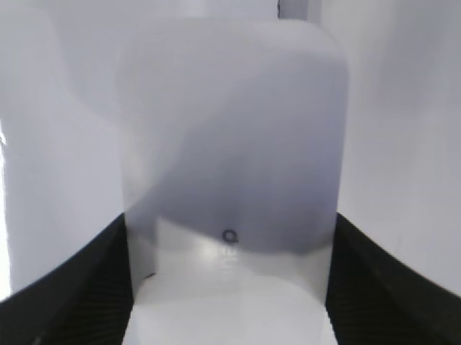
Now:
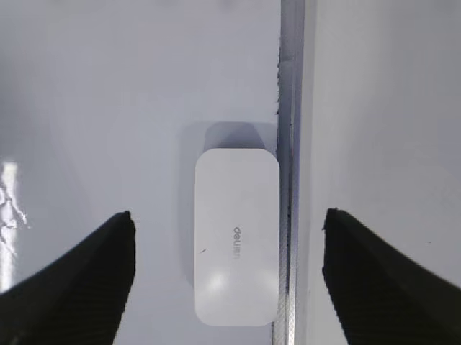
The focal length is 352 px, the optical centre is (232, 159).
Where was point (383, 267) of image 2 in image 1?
on the gripper
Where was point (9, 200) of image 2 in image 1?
out of view
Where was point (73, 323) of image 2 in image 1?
on the gripper
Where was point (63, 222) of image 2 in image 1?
[22, 183]
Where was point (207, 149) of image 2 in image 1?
hidden
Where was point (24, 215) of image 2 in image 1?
out of view
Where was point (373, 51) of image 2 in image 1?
out of view
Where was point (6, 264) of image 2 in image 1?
out of view
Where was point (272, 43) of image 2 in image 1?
out of view
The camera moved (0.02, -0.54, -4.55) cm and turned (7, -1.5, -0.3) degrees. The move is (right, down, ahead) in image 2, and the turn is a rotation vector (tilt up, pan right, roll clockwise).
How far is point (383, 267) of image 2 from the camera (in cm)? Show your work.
Same point in image 1: it moves with the camera, so can't triangulate
Estimated depth ≈ 8.3 cm
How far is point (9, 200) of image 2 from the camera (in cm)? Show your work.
Same point in image 1: out of view, so can't triangulate
Estimated depth ≈ 28.4 cm
